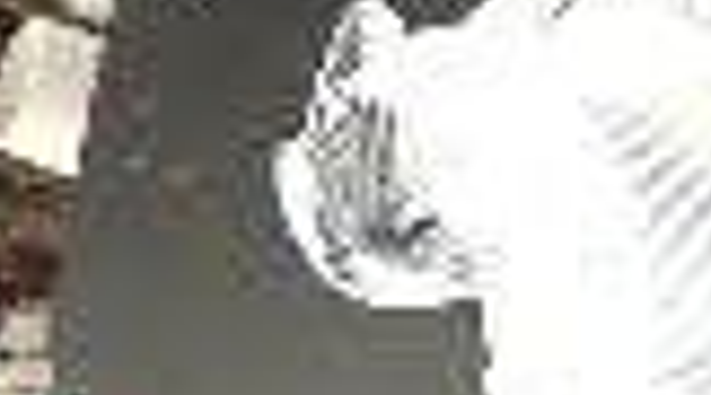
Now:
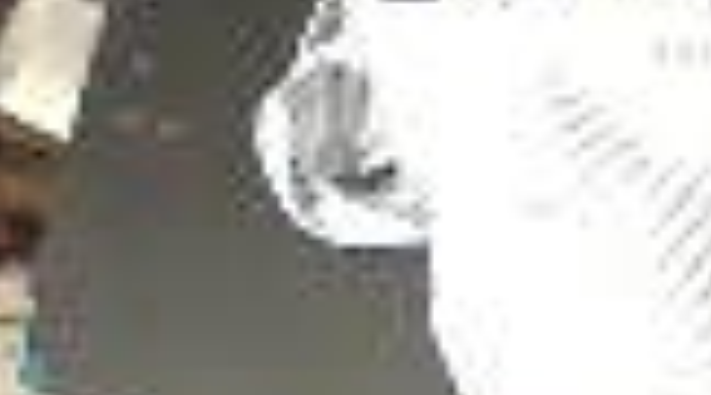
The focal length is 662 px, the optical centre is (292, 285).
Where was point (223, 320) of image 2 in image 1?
[253, 383]
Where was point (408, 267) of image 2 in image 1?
[457, 330]
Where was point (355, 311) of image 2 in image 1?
[400, 379]
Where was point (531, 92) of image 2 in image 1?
[578, 129]
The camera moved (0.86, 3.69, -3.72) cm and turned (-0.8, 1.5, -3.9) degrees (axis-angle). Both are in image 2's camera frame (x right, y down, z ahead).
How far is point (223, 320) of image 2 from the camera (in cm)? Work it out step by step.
Match in image 1: (253, 383)
Lens distortion: small
Corrected for the turn = (253, 383) rotated by (0.8, -1.5, 3.9) degrees = (229, 370)
Parallax in y = 370 - 320 = 50 px
Pixels from centre = 370 - 285 = 85 px
Depth = (focal length × move down - pixels from centre × move ahead) / parallax = (662 × 3.69 - 85 × (-3.72)) / 50 = (2442.78 - (-316.2)) / 50 = 2758.98 / 50 = 55.2 cm
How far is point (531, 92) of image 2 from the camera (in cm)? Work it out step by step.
Match in image 1: (578, 129)
Lens distortion: too large to triangulate
Depth by eye ≈ 29.4 cm
